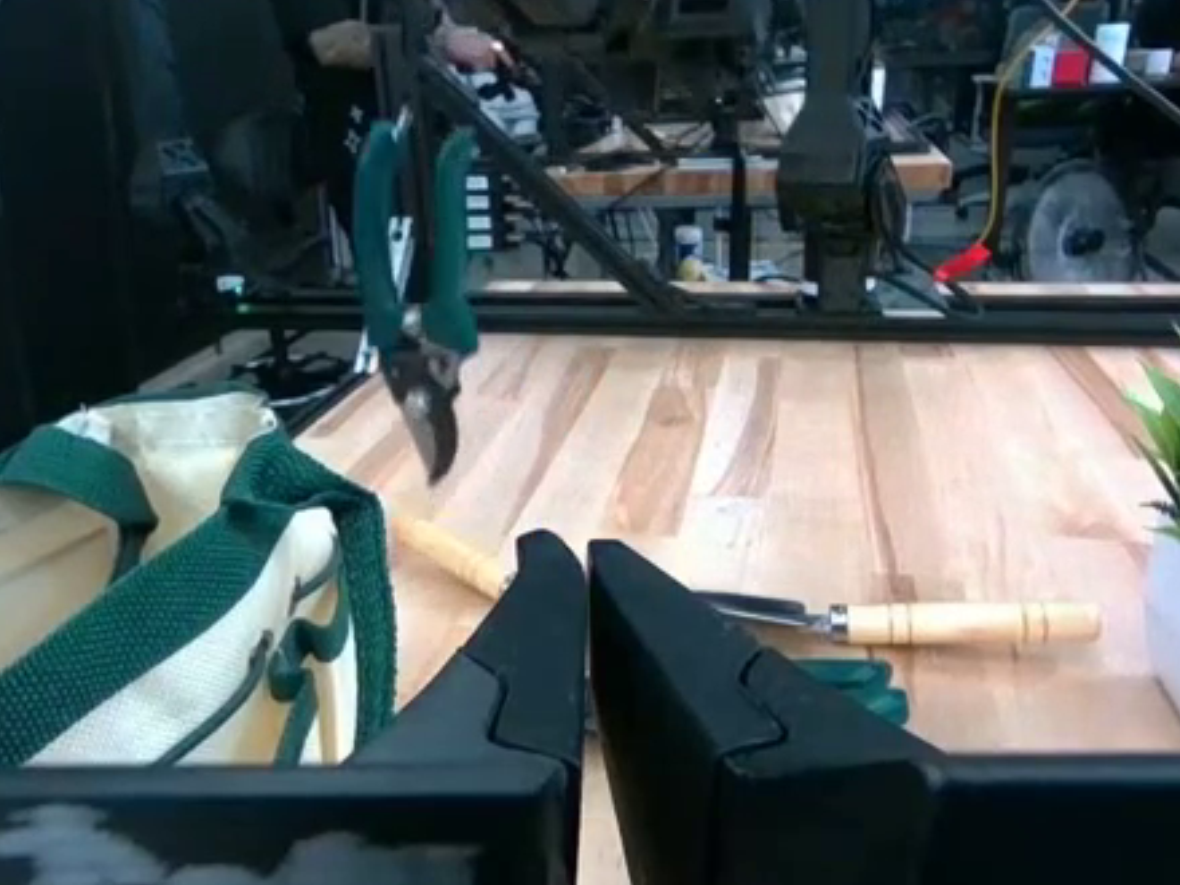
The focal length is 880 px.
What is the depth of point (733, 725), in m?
0.06
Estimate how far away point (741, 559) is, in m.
0.43
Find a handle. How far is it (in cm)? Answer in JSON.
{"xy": [880, 626], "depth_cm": 35.5}
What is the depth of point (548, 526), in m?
0.47
